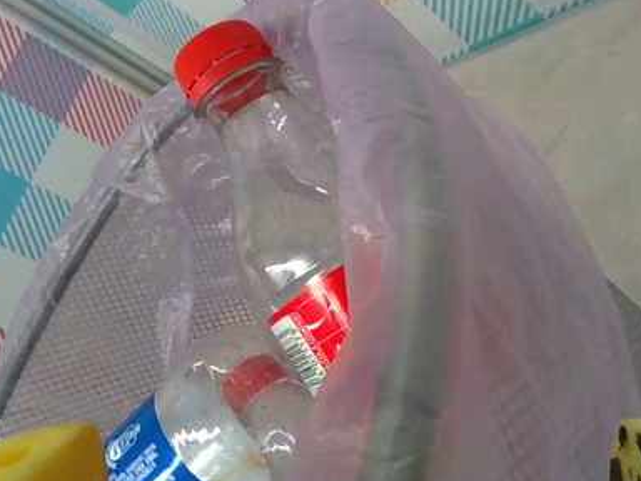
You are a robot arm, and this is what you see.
Q1. Measure the straight-line distance from the spot at <100, 251> to the spot at <167, 104>. (Unit: cm)
A1. 8 centimeters

Q2. Which one's further back, the spot at <32, 139> or the spot at <463, 343>?
A2. the spot at <32, 139>

Q3. From this vantage point, how far off is the spot at <179, 136>? (Unit: cm)
A3. 27 centimeters

